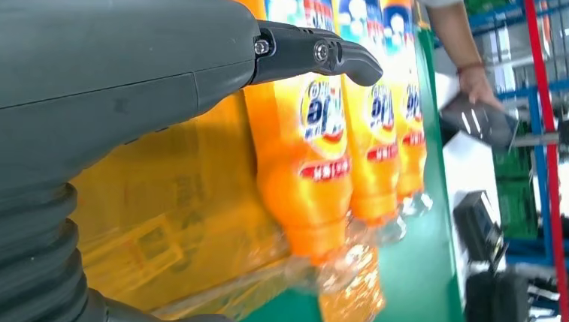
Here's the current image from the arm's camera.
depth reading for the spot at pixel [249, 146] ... 11.2 in
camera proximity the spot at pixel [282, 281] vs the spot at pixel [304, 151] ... the spot at pixel [304, 151]
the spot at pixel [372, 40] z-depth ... 12.2 in
